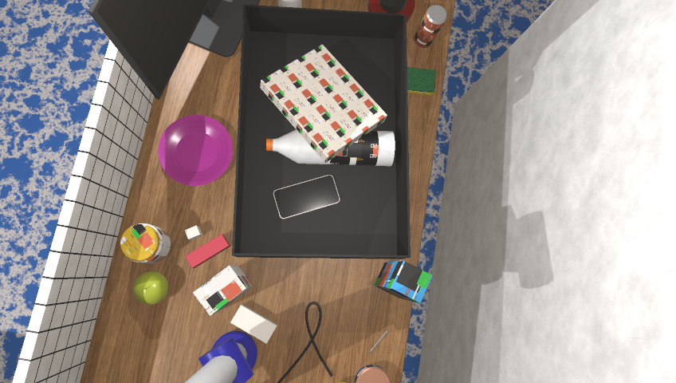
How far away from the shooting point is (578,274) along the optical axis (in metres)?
1.006

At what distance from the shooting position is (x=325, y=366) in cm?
112.5

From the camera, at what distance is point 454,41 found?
2261mm

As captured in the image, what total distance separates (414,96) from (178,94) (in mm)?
617

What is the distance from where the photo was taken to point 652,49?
905mm

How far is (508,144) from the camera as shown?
1.502 meters

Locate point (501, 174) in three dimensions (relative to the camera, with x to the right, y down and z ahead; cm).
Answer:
(52.4, -5.5, 150.8)

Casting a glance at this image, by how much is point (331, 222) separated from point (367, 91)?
1.191ft

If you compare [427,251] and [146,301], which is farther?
[427,251]

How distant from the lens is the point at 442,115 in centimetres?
219.1

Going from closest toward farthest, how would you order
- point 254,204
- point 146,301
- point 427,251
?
1. point 146,301
2. point 254,204
3. point 427,251

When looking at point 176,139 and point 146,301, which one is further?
point 176,139

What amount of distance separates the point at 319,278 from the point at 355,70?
21.84 inches

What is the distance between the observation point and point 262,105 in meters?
1.221

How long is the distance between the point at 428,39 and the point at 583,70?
0.384 metres

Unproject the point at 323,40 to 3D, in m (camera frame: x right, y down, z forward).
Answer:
(-0.040, -0.406, 1.267)

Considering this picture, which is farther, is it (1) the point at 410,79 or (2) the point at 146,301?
(1) the point at 410,79

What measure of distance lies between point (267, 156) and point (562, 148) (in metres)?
0.736

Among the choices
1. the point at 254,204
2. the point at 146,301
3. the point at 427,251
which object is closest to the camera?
the point at 146,301

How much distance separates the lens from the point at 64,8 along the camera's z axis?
2.105m

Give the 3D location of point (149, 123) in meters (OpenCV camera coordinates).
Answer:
(-0.475, -0.172, 1.188)

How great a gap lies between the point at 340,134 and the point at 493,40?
1516mm

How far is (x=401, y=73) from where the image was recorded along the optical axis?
1190mm
